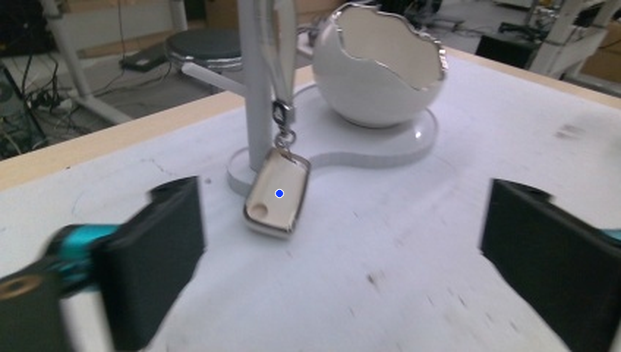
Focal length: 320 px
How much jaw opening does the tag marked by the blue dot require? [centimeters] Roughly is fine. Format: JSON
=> {"result_cm": 4}
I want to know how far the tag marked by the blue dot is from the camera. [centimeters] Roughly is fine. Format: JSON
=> {"result_cm": 24}
